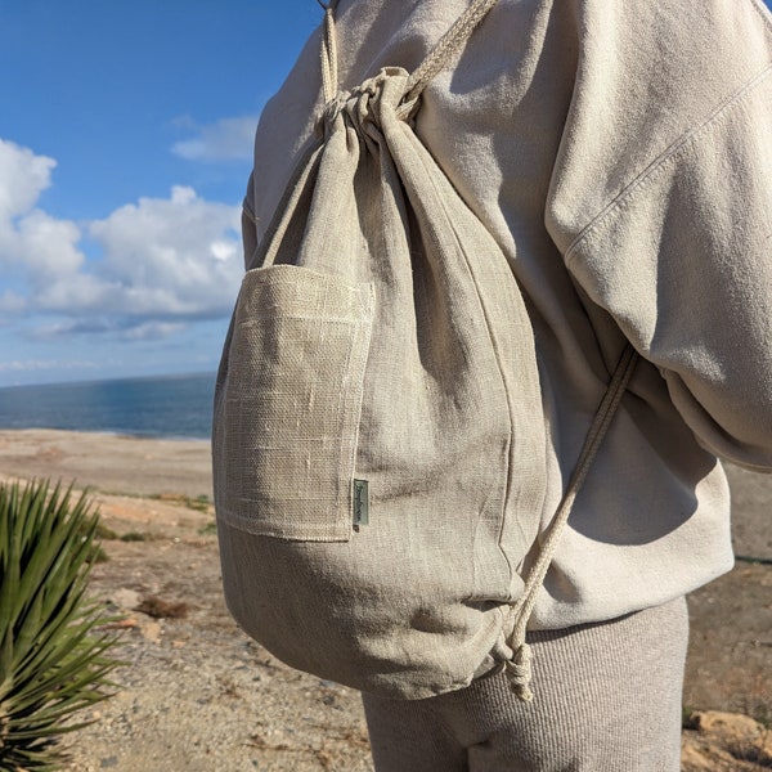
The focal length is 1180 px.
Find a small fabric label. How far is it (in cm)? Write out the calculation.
Pixel: (360, 502)
Edges: (360, 480), (362, 524)
Apparent size = √((362 − 360)² + (524 − 480)²) = 44 px
Physical size ≈ 2.9 cm
Depth = focal length × physical size ÷ apparent size = 1180 × 2.9 ÷ 44 = 77.8 cm
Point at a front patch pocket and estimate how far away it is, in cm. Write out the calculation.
Pixel: (291, 404)
Edges: (281, 535), (304, 268)
Apparent size = √((304 − 281)² + (535 − 268)²) = 268 px
Physical size ≈ 18.3 cm
Depth = focal length × physical size ÷ apparent size = 1180 × 18.3 ÷ 268 = 80.6 cm
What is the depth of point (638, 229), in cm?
79.3
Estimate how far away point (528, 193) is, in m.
0.840
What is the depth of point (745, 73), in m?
0.772
